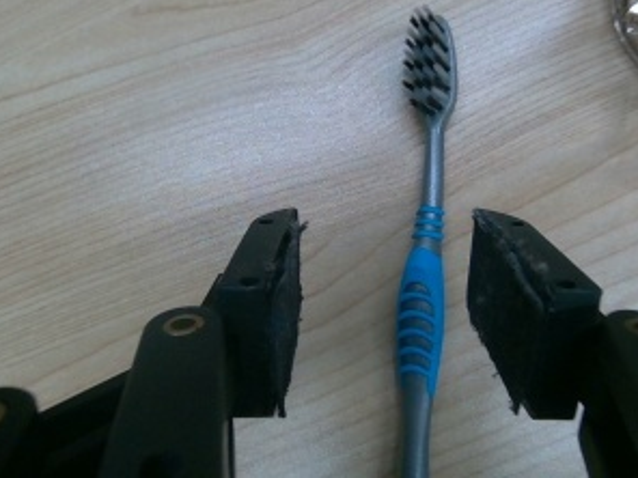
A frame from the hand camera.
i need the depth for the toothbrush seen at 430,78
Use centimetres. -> 12.7 centimetres
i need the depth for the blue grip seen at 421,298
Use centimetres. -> 12.4 centimetres
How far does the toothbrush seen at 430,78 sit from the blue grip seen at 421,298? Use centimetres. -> 5.9 centimetres
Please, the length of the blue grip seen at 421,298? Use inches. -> 1.3 inches
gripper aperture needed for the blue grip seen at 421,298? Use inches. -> 0.5 inches
